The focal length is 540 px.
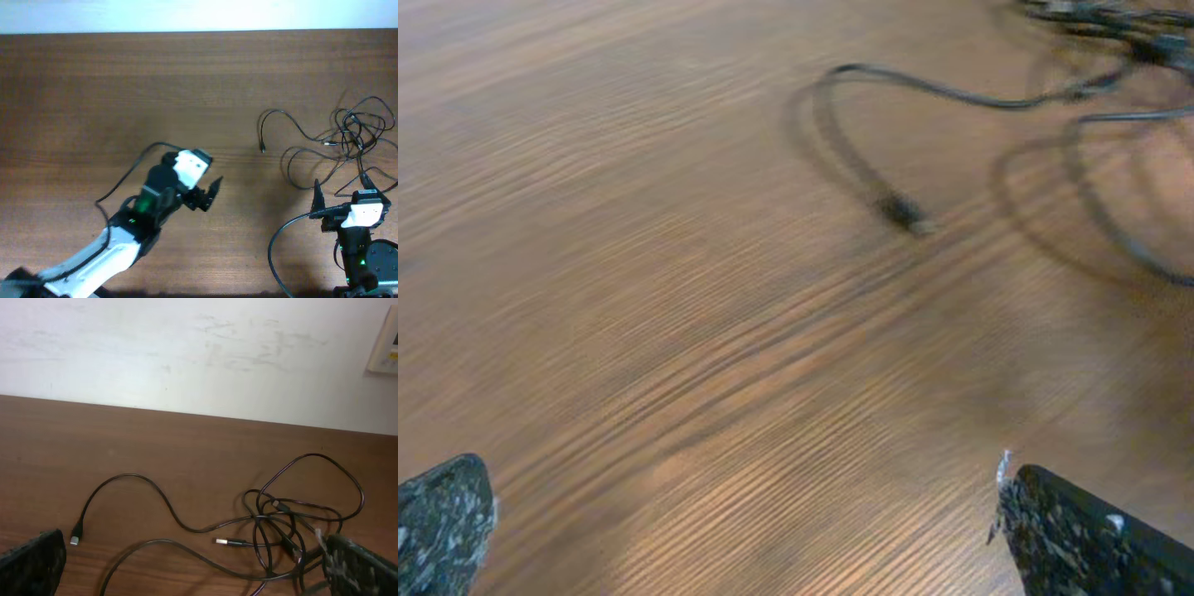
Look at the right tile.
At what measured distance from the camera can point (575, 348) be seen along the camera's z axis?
221mm

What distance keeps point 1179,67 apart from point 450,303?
460 millimetres

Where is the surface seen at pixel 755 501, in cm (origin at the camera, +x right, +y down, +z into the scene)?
(-1.5, 7.3, 19.1)

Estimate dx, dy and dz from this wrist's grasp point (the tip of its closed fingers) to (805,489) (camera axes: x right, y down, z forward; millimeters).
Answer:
(10, 35, 100)

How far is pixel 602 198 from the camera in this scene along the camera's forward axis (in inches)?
10.68

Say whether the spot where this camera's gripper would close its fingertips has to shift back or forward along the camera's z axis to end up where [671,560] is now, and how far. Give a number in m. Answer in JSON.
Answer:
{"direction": "forward", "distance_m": 0.083}

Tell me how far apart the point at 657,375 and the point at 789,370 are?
54mm

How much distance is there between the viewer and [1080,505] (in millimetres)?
80

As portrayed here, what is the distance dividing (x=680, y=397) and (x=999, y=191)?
0.20 metres

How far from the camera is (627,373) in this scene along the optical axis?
21.6 centimetres

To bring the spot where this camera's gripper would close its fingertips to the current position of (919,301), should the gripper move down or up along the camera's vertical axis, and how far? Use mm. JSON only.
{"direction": "up", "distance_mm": 33}

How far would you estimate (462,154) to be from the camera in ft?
0.93

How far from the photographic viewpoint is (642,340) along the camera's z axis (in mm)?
226

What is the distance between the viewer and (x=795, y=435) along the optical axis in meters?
0.21

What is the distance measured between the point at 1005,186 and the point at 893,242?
0.08m

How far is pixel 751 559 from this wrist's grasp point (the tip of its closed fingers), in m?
0.10

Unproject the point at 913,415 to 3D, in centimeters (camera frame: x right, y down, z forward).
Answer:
(4.6, 4.6, 21.5)

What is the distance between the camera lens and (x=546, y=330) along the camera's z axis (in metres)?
0.23

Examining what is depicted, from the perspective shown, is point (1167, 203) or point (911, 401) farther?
point (1167, 203)

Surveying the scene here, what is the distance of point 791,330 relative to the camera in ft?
0.77

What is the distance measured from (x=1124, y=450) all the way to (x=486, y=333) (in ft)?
0.86

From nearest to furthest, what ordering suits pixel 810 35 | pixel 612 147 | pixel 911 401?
1. pixel 911 401
2. pixel 612 147
3. pixel 810 35

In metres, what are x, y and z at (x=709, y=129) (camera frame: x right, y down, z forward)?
(-0.050, -0.097, 0.307)

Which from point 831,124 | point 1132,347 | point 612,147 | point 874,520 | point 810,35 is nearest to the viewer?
point 874,520

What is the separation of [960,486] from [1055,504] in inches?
4.82

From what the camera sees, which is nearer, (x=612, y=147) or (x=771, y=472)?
(x=771, y=472)

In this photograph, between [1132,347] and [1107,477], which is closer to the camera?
[1107,477]
